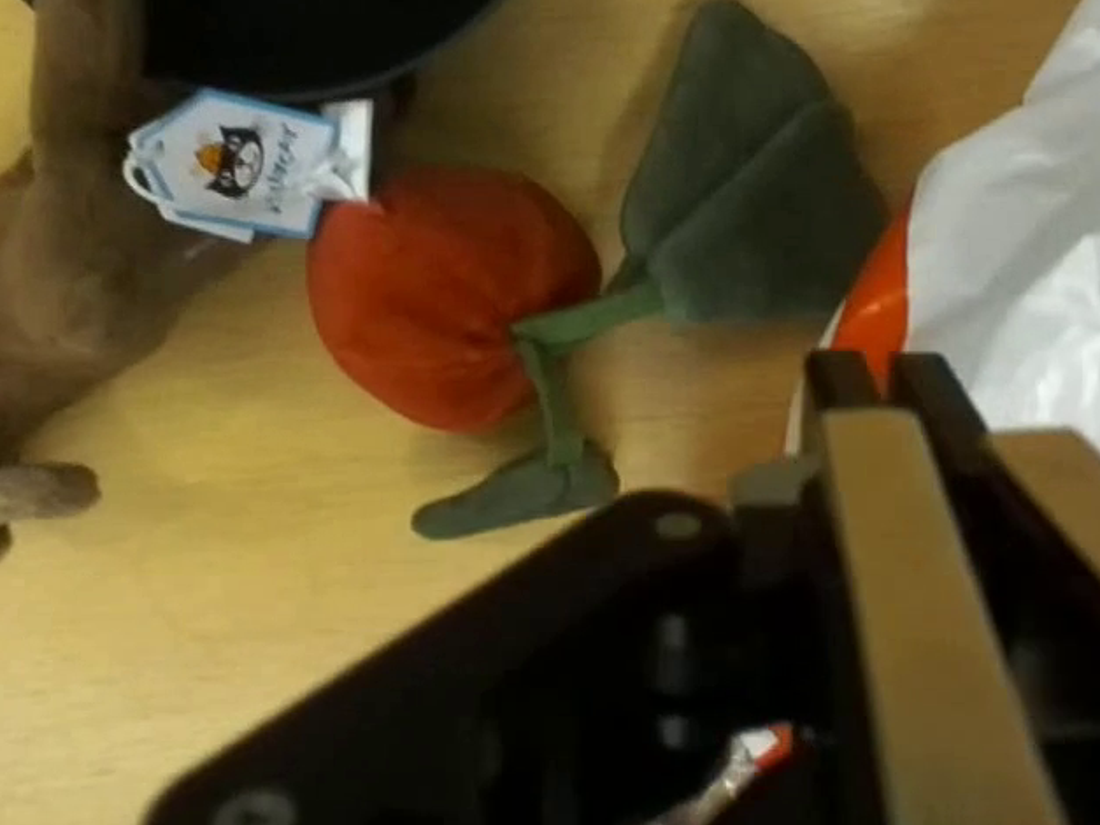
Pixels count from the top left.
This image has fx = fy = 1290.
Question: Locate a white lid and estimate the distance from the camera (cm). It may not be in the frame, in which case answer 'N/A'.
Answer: N/A

Question: Find a red plush. Give the pixel, then the depth in cm. It may not be in the frame, in which case answer 'N/A'.
Answer: <450, 299>, 34.7 cm

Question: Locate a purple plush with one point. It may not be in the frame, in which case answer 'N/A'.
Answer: N/A

